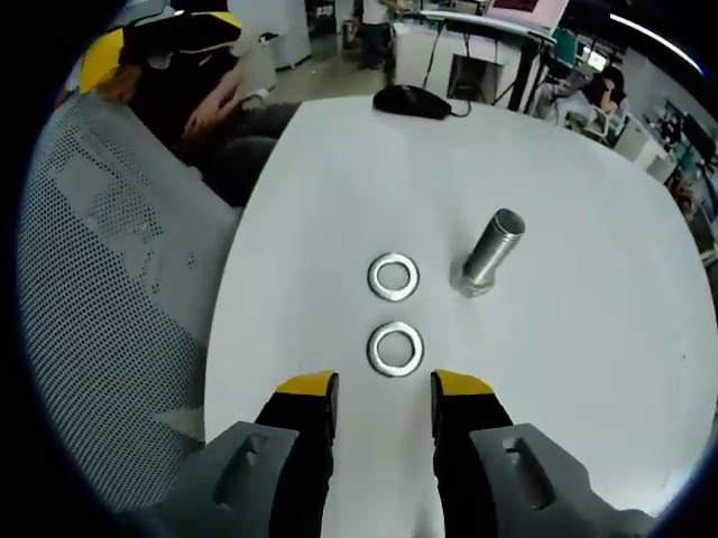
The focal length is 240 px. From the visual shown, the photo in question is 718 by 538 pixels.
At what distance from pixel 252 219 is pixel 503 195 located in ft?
0.804

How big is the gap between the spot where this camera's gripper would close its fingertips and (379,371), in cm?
1.5

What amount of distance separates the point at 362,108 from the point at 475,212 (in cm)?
24.2

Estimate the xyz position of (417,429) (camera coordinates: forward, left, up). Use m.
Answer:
(0.118, -0.026, -0.098)

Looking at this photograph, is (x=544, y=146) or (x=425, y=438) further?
(x=544, y=146)

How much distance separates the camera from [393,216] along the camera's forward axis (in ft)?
0.632

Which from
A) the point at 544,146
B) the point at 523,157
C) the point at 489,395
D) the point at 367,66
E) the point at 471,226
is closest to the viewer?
the point at 489,395

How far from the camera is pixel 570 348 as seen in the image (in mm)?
132

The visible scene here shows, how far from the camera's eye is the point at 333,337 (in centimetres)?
14.8

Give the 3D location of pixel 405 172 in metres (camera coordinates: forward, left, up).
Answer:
(0.220, -0.030, 0.095)

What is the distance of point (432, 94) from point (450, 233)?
0.243 m

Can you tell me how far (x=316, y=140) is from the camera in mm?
257

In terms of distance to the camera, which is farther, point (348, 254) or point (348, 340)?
point (348, 254)

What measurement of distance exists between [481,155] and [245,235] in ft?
0.883

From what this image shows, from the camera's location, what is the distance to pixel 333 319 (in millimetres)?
154

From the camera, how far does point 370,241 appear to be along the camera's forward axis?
182mm

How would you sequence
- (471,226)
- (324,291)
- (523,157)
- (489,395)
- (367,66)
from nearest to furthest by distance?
(489,395) → (324,291) → (471,226) → (523,157) → (367,66)

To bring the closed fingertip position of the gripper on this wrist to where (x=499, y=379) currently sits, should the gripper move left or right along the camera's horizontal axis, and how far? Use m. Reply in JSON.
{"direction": "right", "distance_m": 0.071}

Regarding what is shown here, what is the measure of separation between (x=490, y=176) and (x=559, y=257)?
0.110 metres

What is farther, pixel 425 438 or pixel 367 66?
pixel 367 66

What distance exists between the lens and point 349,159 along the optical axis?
233 mm

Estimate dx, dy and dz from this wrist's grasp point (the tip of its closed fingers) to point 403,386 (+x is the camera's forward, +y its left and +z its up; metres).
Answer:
(0.004, -0.006, -0.017)

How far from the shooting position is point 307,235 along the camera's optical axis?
187 mm

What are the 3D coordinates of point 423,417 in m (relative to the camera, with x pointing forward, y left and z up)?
(0.121, -0.029, -0.091)

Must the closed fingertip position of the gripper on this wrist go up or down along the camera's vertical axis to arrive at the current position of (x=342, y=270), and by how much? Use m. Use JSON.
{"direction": "up", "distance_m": 0.053}

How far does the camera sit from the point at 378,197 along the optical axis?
8.02 inches

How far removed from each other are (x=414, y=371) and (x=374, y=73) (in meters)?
3.556
